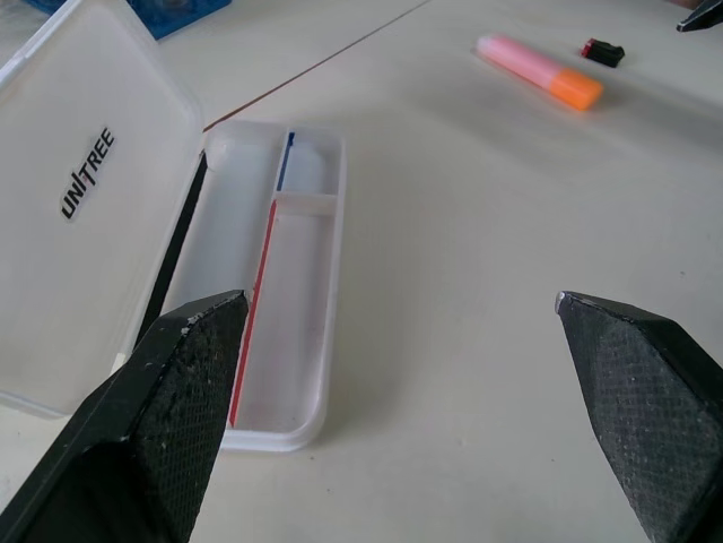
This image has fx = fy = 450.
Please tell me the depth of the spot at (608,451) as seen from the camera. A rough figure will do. 8 cm
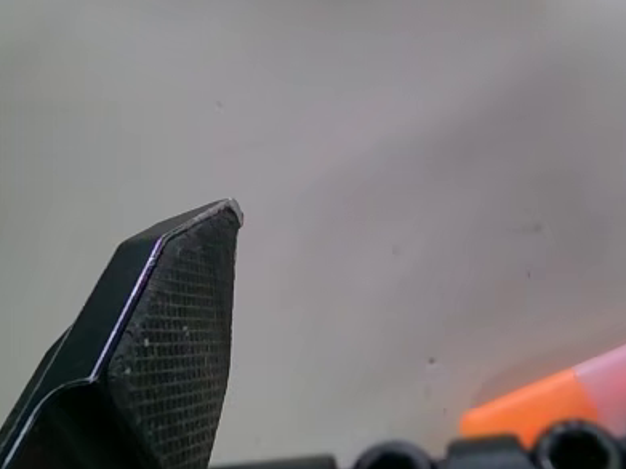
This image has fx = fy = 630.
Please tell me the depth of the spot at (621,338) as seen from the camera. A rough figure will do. 19 cm
